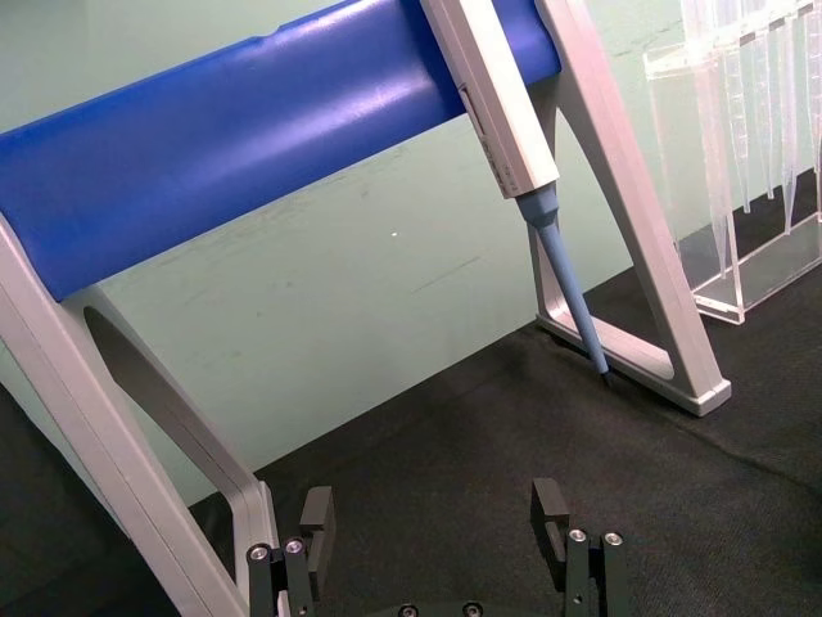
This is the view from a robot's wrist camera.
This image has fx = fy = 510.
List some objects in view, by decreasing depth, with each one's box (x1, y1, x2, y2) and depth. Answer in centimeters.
- clear plastic pipette: [744, 0, 777, 199], 36.6 cm
- clear plastic pipette: [776, 1, 798, 234], 34.7 cm
- clear acrylic rack: [645, 0, 822, 324], 33.2 cm
- clear plastic pipette: [681, 0, 732, 278], 32.3 cm
- clear plastic pipette: [714, 0, 750, 212], 30.0 cm
- white pipette: [421, 0, 610, 383], 21.5 cm

